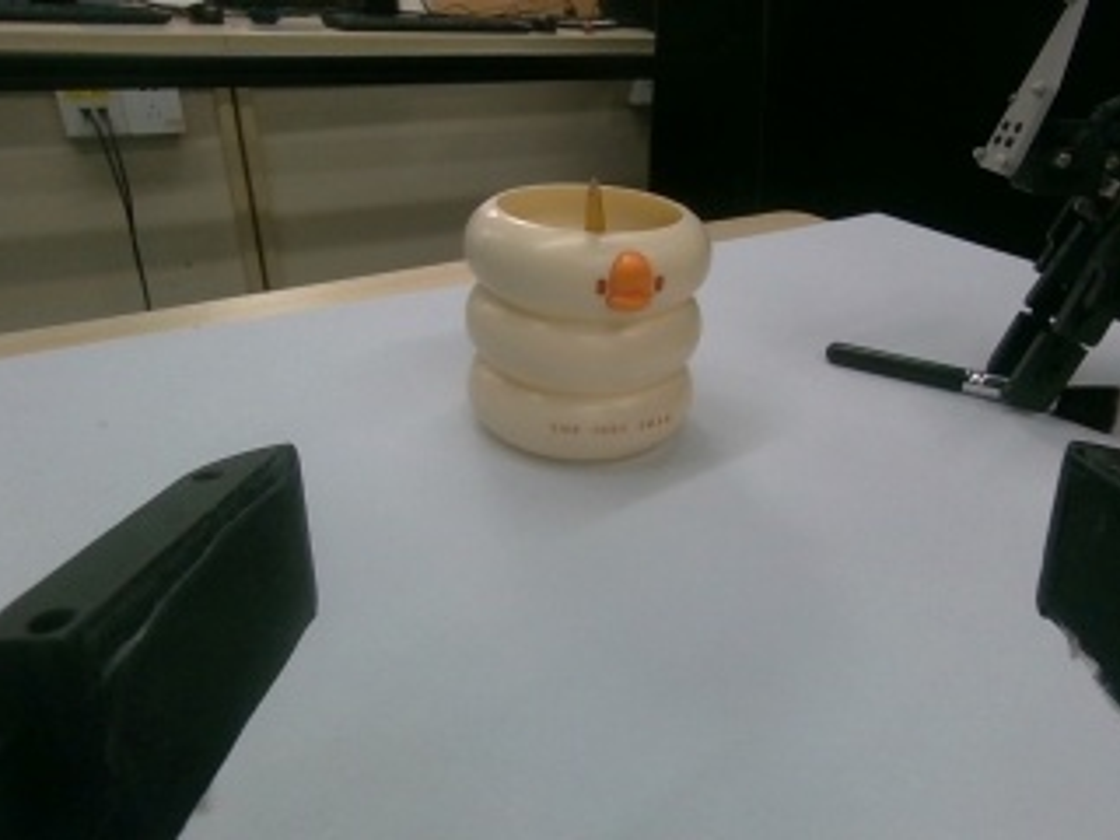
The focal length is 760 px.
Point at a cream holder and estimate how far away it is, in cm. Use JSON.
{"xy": [579, 309], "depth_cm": 28.5}
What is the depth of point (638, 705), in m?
0.219
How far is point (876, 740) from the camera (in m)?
0.213
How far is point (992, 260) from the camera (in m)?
0.614
